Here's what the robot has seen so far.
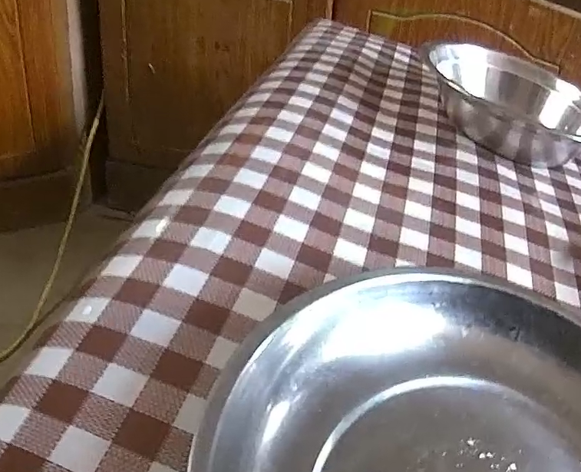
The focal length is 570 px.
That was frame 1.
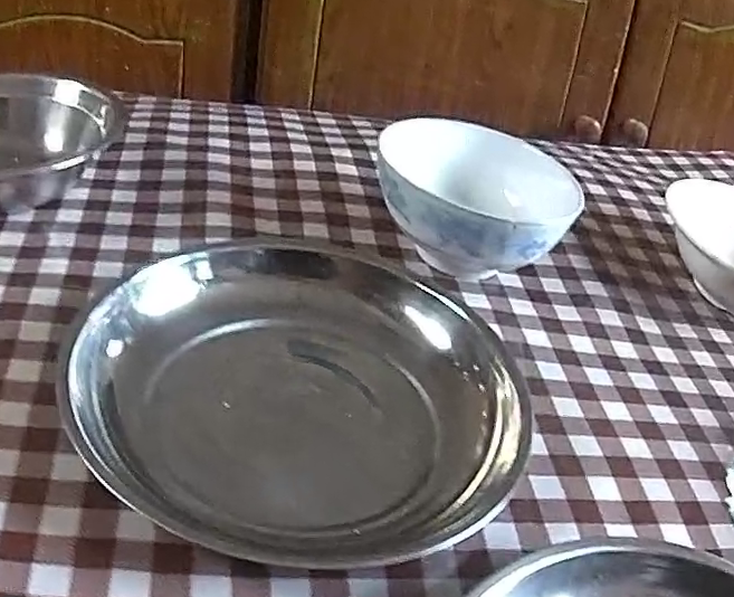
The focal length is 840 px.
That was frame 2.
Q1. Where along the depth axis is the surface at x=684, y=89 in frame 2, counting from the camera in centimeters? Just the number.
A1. 85.5

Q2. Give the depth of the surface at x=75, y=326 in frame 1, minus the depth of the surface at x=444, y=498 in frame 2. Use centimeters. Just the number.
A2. -13.8

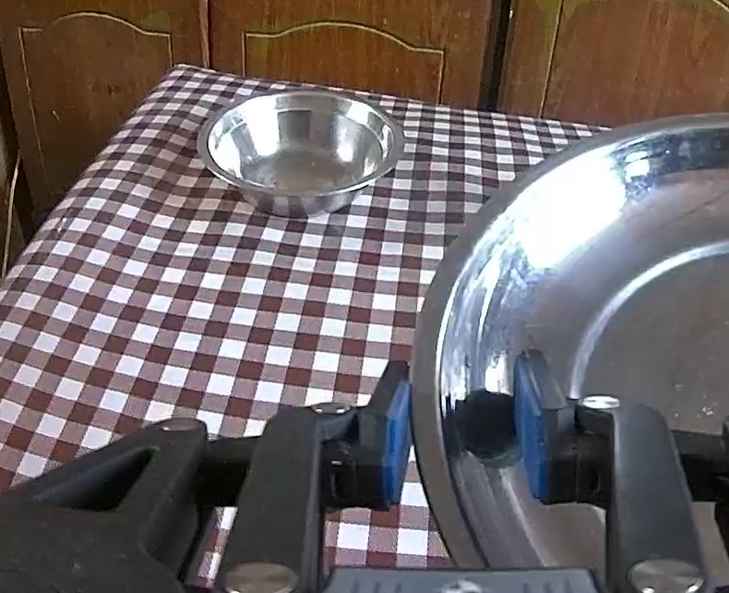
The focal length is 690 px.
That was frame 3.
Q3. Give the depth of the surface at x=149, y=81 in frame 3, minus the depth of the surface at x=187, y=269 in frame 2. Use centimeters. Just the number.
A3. 48.0

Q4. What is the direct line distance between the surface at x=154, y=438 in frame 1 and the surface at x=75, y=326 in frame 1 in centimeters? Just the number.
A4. 6.0

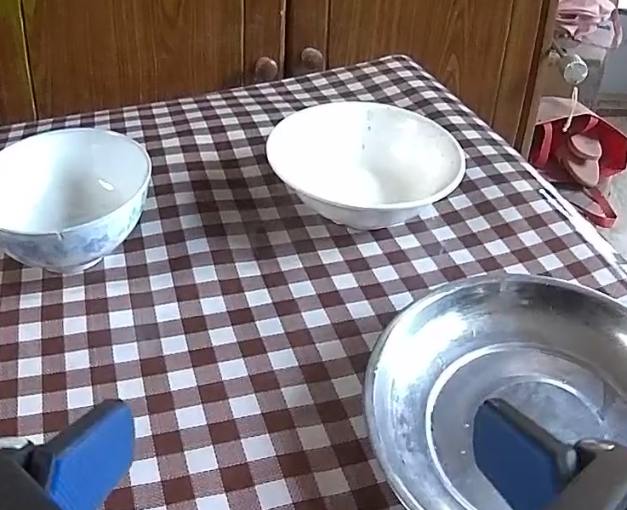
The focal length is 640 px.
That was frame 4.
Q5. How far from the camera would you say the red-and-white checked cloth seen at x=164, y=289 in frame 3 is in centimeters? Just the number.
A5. 47.3

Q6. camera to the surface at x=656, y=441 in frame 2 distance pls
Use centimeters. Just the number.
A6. 41.6

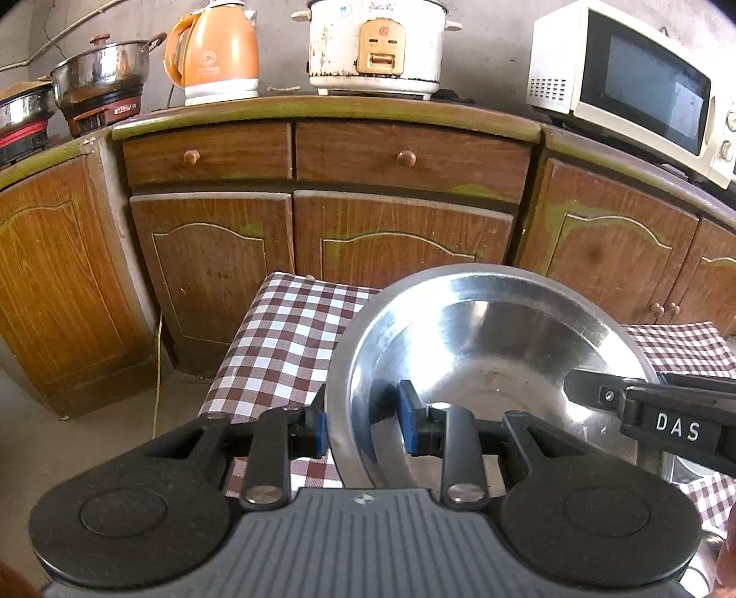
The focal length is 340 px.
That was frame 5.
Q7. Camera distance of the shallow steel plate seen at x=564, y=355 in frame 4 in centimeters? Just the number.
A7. 37.4

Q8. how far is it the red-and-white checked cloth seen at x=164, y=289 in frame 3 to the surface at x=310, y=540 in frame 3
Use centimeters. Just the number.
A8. 42.5

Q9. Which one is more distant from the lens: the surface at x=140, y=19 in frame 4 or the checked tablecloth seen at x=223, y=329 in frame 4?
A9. surface at x=140, y=19 in frame 4

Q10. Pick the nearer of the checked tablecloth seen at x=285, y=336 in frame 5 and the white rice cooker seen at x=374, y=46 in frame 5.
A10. checked tablecloth

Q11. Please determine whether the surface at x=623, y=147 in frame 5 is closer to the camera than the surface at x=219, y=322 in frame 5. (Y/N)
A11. Y.

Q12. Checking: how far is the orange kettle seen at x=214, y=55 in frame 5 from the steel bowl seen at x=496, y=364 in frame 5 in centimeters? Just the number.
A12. 70.1

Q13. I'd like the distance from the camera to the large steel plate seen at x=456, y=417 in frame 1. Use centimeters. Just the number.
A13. 20.6

